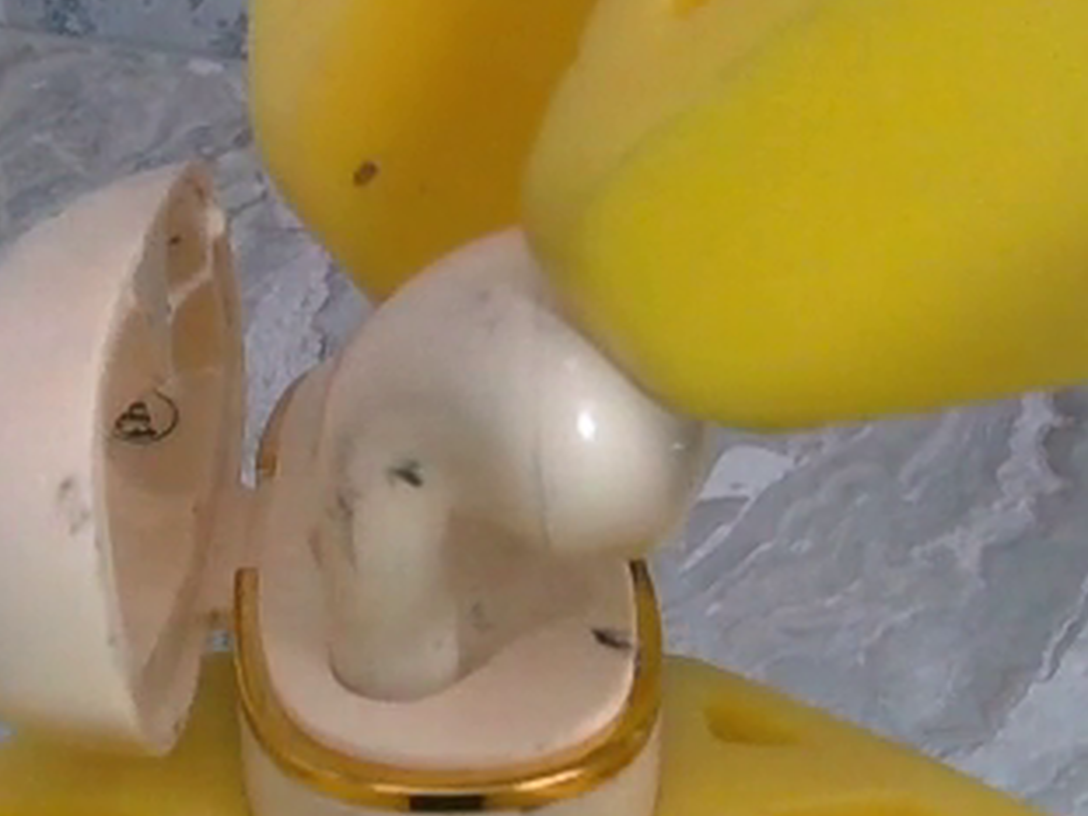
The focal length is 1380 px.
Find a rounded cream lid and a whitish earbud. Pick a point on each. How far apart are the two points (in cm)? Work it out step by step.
Rounded cream lid: at (71, 415), depth: about 6.4 cm
Whitish earbud: at (474, 408), depth: about 5.7 cm
Offset across the image: about 1.9 cm
Depth offset = 6.4 - 5.7 = 0.7 cm
Total distance = sqrt(offset across the image^2 + depth offset^2) = sqrt(1.9^2 + 0.7^2) = 2.0 cm
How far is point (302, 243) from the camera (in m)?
0.55
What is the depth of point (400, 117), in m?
0.07
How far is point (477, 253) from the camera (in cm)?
6.1
